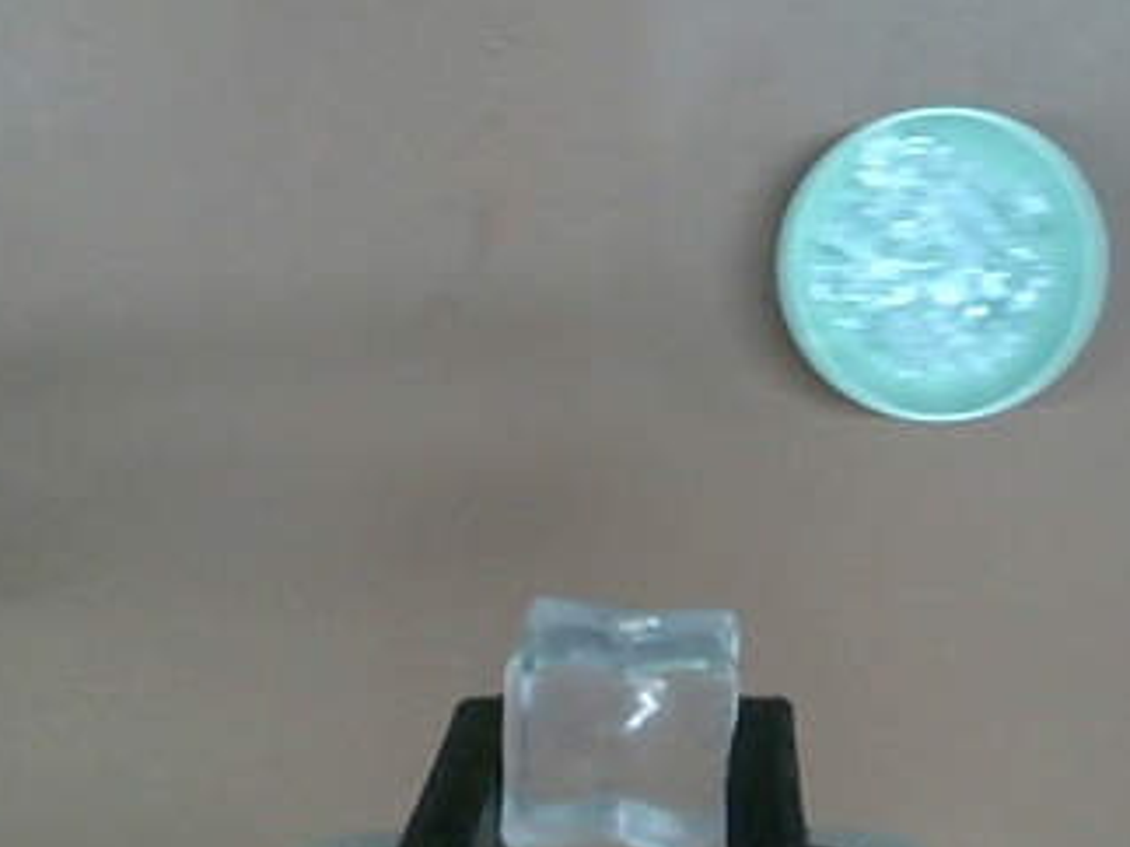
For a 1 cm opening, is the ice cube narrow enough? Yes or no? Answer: No
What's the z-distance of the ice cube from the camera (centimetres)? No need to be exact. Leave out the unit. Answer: 14
